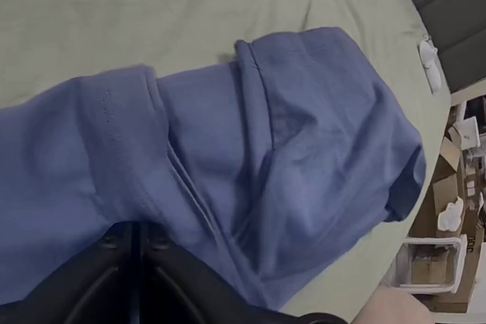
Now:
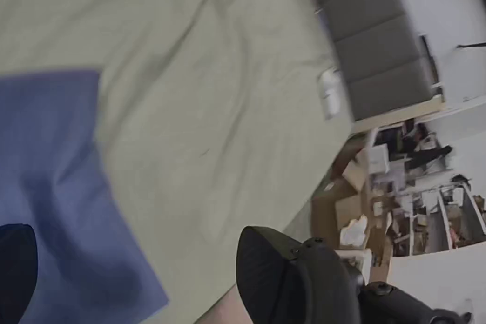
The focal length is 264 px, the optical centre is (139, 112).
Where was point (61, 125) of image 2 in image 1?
[211, 130]
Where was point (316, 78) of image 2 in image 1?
[416, 49]
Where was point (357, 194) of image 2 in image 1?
[454, 174]
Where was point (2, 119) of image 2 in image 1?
[140, 131]
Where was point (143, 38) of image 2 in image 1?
[271, 18]
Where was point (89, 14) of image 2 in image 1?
out of view
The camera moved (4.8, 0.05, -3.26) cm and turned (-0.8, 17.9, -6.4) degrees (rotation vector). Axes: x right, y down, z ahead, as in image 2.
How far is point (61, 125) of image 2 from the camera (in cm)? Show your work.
In image 1: (211, 130)
Lens distortion: small
Corrected for the turn = (211, 130) rotated by (0.8, -17.9, 6.4) degrees = (125, 129)
Parallax in x = 125 - 61 = 64 px
Pixels from centre = 125 - 139 = -14 px
Depth = (focal length * move right - pixels from centre * move ahead) / parallax = (264 * 4.8 - (-14) * (-3.26)) / 64 = (1267.2 - 45.64) / 64 = 1221.56 / 64 = 19.1 cm
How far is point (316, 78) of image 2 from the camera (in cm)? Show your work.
In image 1: (416, 49)
Lens distortion: too large to triangulate
Depth ~ 56.4 cm
